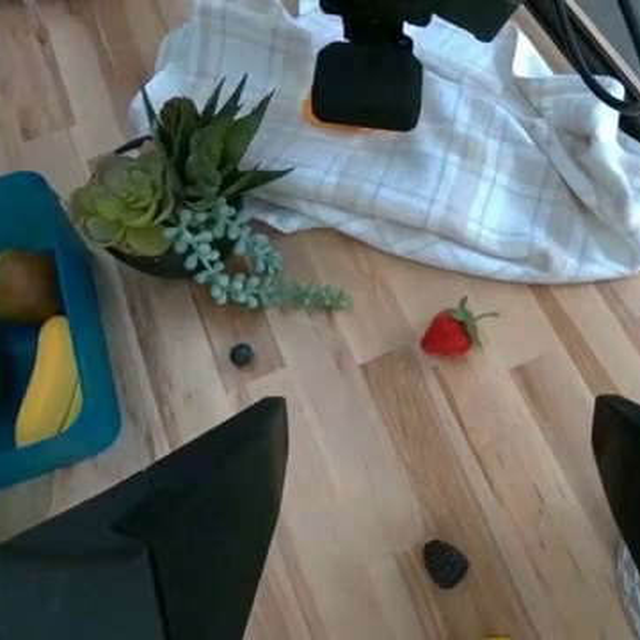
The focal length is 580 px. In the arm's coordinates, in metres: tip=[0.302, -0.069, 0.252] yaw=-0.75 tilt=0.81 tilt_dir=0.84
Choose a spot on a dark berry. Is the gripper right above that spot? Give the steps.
Dark berry: pixel (447, 562)
Going straight down, the gripper lands at: (422, 542)
Gap right in the picture ≈ 0.014 m
Gap up in the picture ≈ -0.011 m
Picture right, in the arm's axes = (cos(yaw), sin(yaw)) = (cos(-0.75), sin(-0.75)) = (0.732, -0.682)
Picture up, in the arm's axes = (-sin(yaw), cos(yaw)) = (0.682, 0.732)
Move = gap right · picture right + gap up · picture up = 0.014 · (0.732, -0.682) + (-0.011) · (0.682, 0.732) = (0.003, -0.018) m
Target = tip + move = (0.302, -0.069) + (0.003, -0.018) = (0.305, -0.087) m
Length of the move = √(0.003² + (-0.018)²) = 0.018 m
Lined up (within 0.02 m)? 0.018 < 0.02, so yes
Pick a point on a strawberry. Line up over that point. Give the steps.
Strawberry: pixel (450, 336)
Going straight down, the gripper lands at: (422, 542)
Gap right in the picture ≈ 0.020 m
Gap up in the picture ≈ 0.124 m
Picture right, in the arm's axes = (cos(yaw), sin(yaw)) = (cos(-0.75), sin(-0.75)) = (0.732, -0.682)
Picture up, in the arm's axes = (-sin(yaw), cos(yaw)) = (0.682, 0.732)
Move = gap right · picture right + gap up · picture up = 0.020 · (0.732, -0.682) + 0.124 · (0.682, 0.732) = (0.099, 0.077) m
Target = tip + move = (0.302, -0.069) + (0.099, 0.077) = (0.401, 0.008) m
Length of the move = √(0.099² + 0.077²) = 0.125 m
Lined up before moving (within 0.02 m)? 0.125 ≥ 0.02, so no
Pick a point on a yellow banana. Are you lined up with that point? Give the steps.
Yellow banana: pixel (52, 400)
Going straight down, the gripper lands at: (422, 542)
Gap right in the picture ≈ -0.224 m
Gap up in the picture ≈ 0.076 m
Picture right, in the arm's axes = (cos(yaw), sin(yaw)) = (cos(-0.75), sin(-0.75)) = (0.732, -0.682)
Picture up, in the arm's axes = (-sin(yaw), cos(yaw)) = (0.682, 0.732)
Move = gap right · picture right + gap up · picture up = -0.224 · (0.732, -0.682) + 0.076 · (0.682, 0.732) = (-0.112, 0.208) m
Target = tip + move = (0.302, -0.069) + (-0.112, 0.208) = (0.190, 0.139) m
Length of the move = √((-0.112)² + 0.208²) = 0.236 m
Lined up (within 0.02 m)? 0.236 ≥ 0.02, so no
